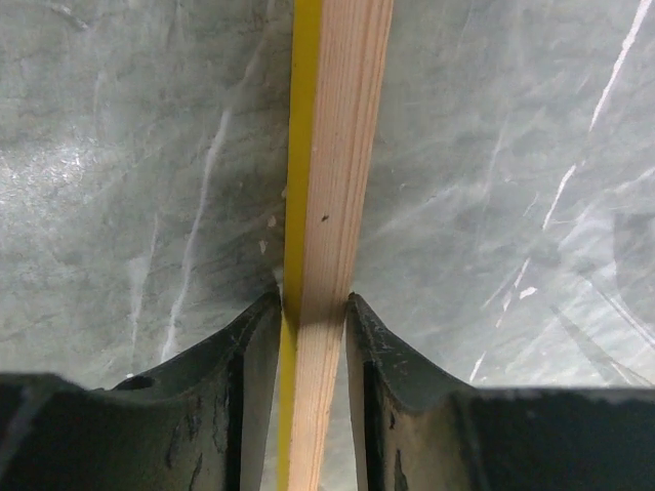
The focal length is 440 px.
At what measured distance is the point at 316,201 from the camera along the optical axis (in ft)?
0.394

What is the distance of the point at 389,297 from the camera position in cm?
16.9

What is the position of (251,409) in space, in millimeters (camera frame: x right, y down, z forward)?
(-17, 36, 97)

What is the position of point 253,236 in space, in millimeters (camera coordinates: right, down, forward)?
(-22, -3, 133)

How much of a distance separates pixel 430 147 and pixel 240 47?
0.062 meters

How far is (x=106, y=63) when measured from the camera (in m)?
0.095

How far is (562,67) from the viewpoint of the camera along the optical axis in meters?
0.131

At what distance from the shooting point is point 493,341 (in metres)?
0.212

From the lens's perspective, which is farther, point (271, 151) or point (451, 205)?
point (451, 205)

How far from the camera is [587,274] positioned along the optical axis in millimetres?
202

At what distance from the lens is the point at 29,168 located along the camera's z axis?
103 millimetres

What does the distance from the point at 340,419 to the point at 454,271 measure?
94 mm

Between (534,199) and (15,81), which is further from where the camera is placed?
(534,199)

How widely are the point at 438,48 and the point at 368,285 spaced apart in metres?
0.082

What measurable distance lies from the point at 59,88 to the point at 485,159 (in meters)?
0.119

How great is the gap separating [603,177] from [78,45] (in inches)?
6.86

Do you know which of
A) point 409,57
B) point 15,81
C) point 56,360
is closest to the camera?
point 15,81

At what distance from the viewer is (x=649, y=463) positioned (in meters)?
0.030

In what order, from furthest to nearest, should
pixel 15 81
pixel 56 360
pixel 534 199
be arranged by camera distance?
pixel 534 199, pixel 56 360, pixel 15 81

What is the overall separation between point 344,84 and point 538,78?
6.5 cm

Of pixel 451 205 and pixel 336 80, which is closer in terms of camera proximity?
pixel 336 80

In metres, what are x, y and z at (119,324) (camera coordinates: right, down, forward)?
(-0.065, 0.025, 0.137)

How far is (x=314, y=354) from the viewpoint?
0.503 ft
